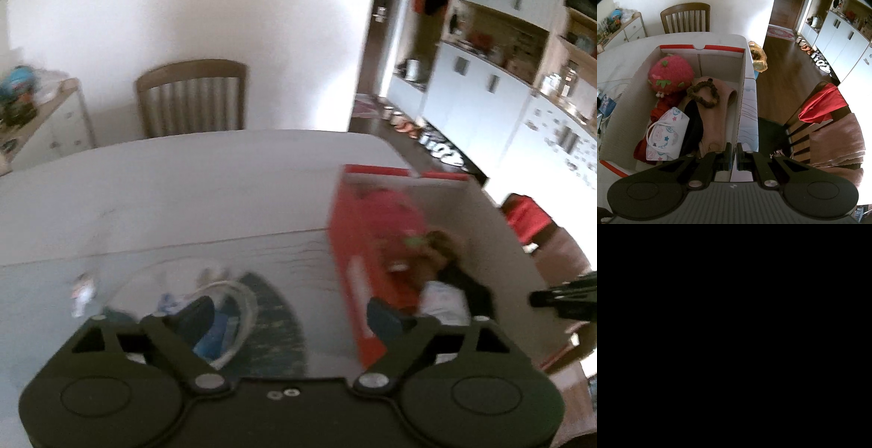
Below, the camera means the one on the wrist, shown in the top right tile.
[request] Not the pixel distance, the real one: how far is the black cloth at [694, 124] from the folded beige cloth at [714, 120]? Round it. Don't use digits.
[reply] two inches
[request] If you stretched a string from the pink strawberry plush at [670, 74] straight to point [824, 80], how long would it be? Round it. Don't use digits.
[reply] eighty inches
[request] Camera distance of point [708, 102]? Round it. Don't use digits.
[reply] ten inches
